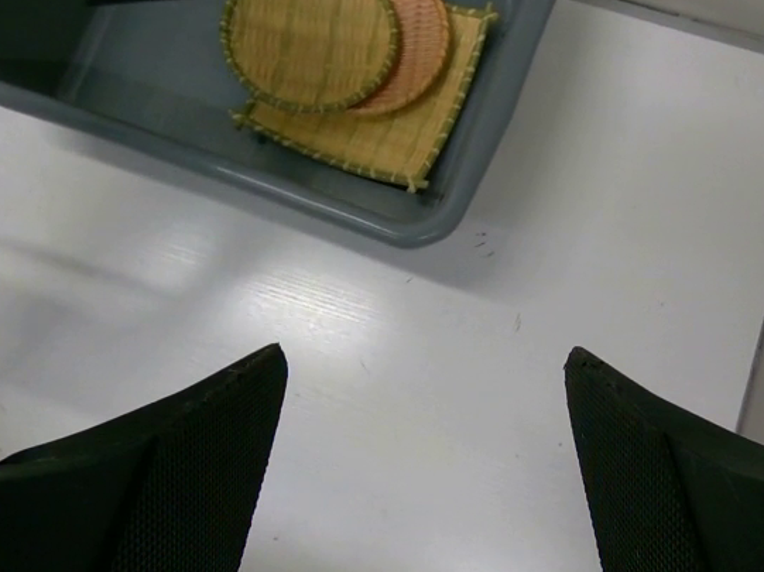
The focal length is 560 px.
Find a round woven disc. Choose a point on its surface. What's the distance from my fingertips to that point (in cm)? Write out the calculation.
Where the fingertips would meet: pixel (424, 357), depth ≈ 14.9 cm
Round woven disc: pixel (309, 28), depth ≈ 57.3 cm
Forward = object depth - fingertip depth = 57.3 - 14.9 = 42.4 cm
Right of the fingertips ≈ -13.6 cm
Down from the fingertips ≈ -28.6 cm
Total distance = sqrt(forward^2 + right^2 + down^2) = sqrt(42.4^2 + (-13.6)^2 + (-28.6)^2) = 52.9 cm
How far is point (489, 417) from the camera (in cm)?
54.3
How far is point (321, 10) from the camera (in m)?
0.575
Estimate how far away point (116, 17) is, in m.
0.612
